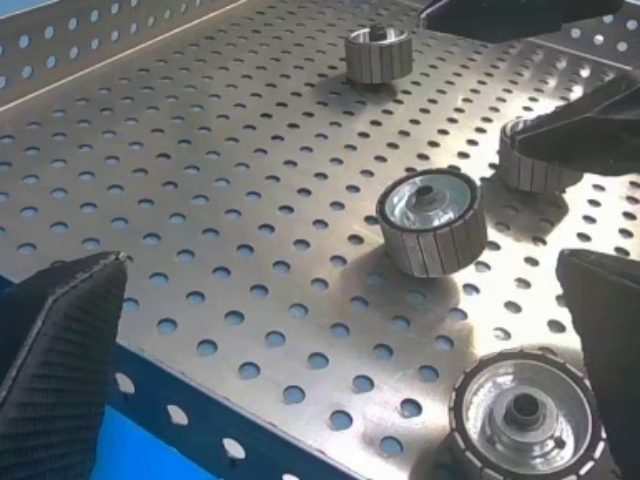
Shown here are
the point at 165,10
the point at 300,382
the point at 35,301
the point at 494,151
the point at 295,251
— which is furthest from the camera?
the point at 165,10

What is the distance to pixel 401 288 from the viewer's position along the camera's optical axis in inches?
9.04

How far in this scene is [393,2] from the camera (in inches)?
18.44

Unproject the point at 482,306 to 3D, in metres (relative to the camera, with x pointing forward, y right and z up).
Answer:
(0.228, 0.055, -0.023)

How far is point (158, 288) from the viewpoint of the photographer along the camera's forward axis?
0.699 ft

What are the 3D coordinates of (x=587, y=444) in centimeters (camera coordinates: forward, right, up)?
(16.0, 6.3, -4.8)

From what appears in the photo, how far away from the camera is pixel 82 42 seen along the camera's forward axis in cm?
31.6

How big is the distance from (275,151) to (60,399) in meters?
0.224

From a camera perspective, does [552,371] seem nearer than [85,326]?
No

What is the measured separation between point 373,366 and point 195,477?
0.354ft

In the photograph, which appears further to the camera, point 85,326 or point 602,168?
point 602,168

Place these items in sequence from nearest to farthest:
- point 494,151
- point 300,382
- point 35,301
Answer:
point 35,301 < point 300,382 < point 494,151

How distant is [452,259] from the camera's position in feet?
0.728

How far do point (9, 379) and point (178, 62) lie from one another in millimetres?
311

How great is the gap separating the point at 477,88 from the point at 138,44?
0.192 meters

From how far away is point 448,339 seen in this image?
0.704ft

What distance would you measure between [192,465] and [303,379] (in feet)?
0.309

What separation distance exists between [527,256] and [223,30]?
23.6 centimetres

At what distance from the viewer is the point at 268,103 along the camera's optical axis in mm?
324

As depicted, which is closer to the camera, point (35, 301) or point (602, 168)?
point (35, 301)

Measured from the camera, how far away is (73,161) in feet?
0.861

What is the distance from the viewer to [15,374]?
63mm

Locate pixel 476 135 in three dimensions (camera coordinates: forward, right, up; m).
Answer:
(0.326, 0.077, 0.052)
